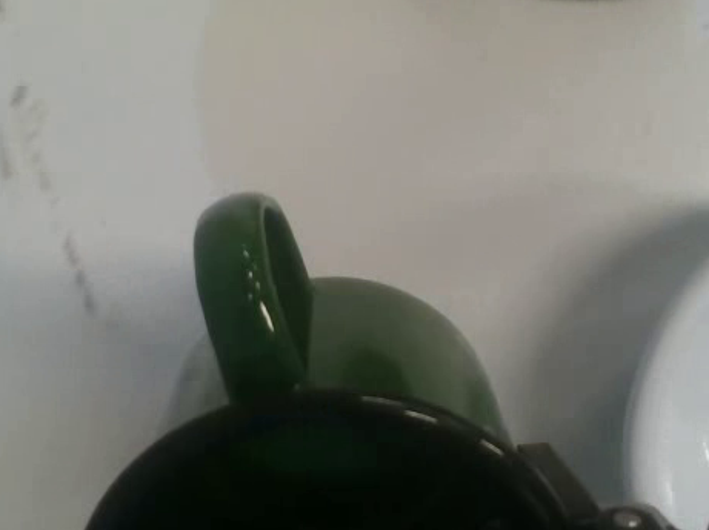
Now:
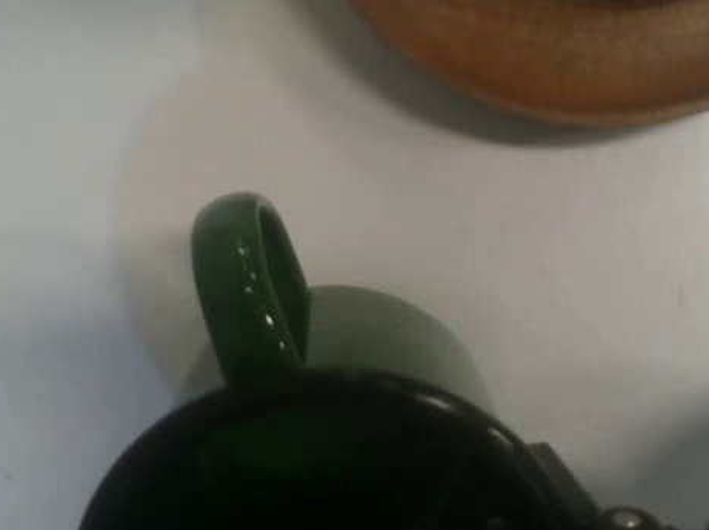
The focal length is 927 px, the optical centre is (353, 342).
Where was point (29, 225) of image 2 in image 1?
[148, 21]
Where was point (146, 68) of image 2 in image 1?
out of view
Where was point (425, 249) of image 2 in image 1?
[453, 72]
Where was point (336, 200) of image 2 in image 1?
[388, 25]
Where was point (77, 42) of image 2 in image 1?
out of view
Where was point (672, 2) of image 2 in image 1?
out of view
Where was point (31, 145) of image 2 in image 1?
out of view
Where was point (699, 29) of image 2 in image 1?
out of view
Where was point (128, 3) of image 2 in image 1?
out of view
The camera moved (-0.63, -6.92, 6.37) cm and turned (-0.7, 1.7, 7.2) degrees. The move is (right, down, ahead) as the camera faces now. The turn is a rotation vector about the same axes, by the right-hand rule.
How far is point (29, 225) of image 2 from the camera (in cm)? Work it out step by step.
Match in image 1: (148, 21)
Lens distortion: small
Corrected for the turn = (148, 21) rotated by (0.7, -1.7, -7.2) degrees = (78, 36)
Disparity in y = 36 - 225 = -189 px
Pixels from centre = 36 - 342 = -306 px
Depth = (focal length * move down - pixels from centre * move ahead) / disparity = (927 * (-6.92) - (-306) * 6.37) / (-189) = (-6414.84 - (-1949.22)) / (-189) = -4465.62 / (-189) = 23.6 cm
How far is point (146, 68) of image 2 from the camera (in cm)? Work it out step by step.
Match in image 1: out of view, so can't triangulate
Estimated depth: about 23.4 cm
